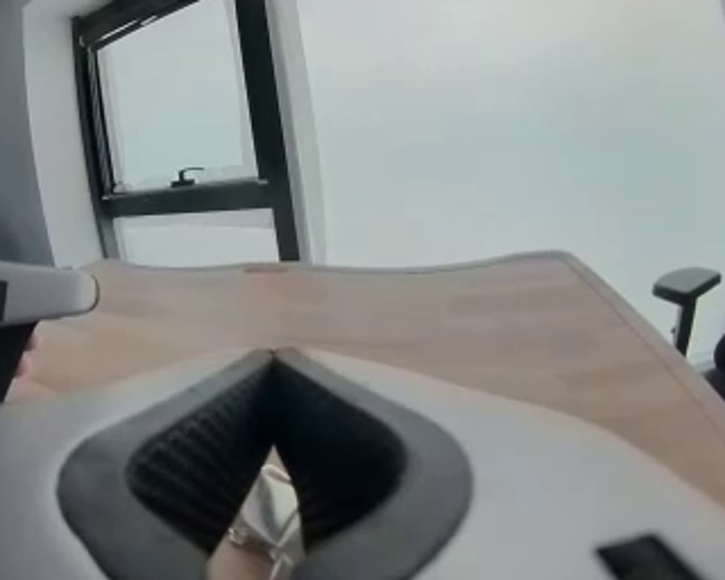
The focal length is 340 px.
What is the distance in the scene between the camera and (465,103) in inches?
36.53

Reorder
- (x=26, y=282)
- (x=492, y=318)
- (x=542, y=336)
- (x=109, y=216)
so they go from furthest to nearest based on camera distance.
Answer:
(x=109, y=216), (x=492, y=318), (x=542, y=336), (x=26, y=282)

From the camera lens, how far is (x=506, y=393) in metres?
0.409

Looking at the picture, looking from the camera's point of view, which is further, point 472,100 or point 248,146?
point 248,146

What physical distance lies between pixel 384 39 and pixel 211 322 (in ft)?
3.055

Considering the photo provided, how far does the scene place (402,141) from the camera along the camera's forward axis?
1.002m

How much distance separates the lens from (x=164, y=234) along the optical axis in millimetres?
1218

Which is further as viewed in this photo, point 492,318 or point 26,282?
point 492,318

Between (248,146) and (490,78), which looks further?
(248,146)

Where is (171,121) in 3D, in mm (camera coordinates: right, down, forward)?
(-718, -618, 1044)

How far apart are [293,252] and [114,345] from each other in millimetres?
672

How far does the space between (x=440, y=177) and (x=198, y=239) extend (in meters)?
0.900

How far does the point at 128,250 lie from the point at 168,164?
1.537ft

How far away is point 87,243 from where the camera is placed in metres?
1.134

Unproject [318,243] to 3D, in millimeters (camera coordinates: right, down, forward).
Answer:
(-150, -157, 1188)

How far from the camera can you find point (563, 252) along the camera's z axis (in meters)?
0.754

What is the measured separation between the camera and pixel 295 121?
1007mm

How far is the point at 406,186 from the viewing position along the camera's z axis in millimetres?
1062

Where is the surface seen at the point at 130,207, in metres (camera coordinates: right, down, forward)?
(-0.943, -0.294, 1.162)

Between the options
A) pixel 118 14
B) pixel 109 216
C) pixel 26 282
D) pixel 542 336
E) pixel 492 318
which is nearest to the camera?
pixel 26 282

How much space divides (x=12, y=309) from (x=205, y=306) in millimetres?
559

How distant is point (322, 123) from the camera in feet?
3.307

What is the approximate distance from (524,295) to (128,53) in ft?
5.124
